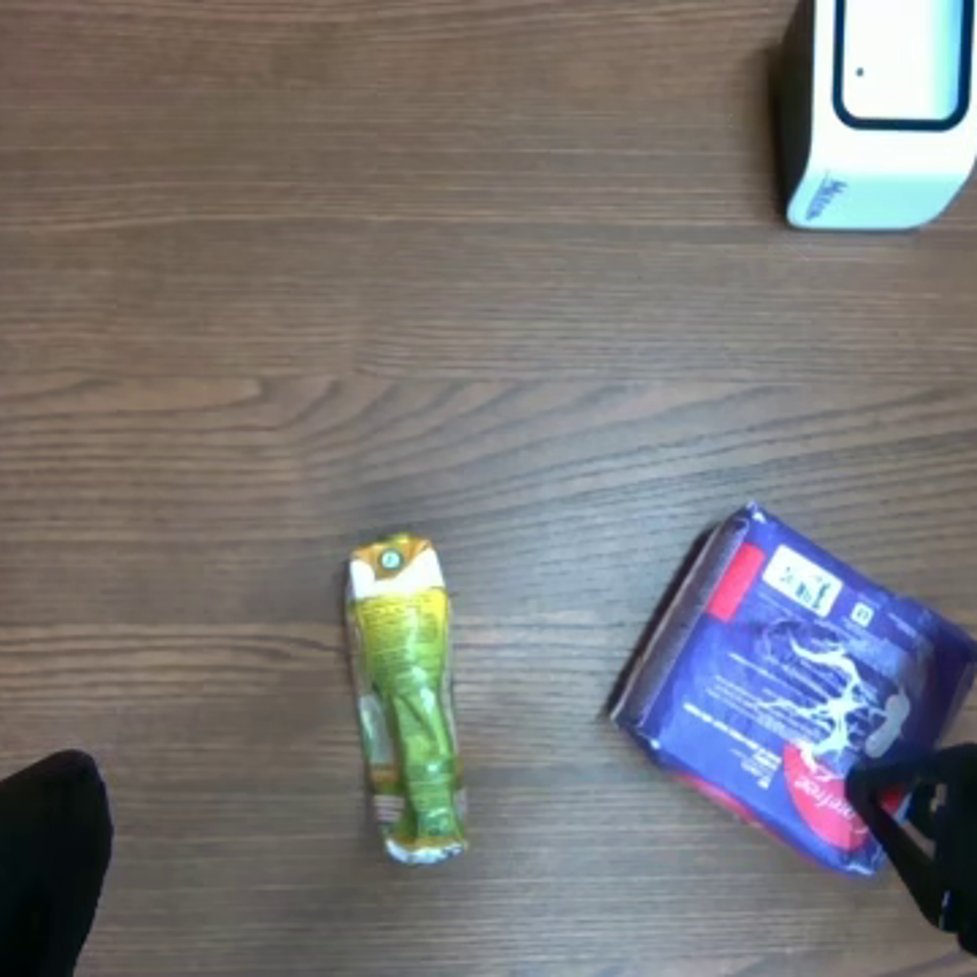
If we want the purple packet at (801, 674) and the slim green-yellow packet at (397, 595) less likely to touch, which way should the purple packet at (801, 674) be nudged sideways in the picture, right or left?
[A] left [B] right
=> B
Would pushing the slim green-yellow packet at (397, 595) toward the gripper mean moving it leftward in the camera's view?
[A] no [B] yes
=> A
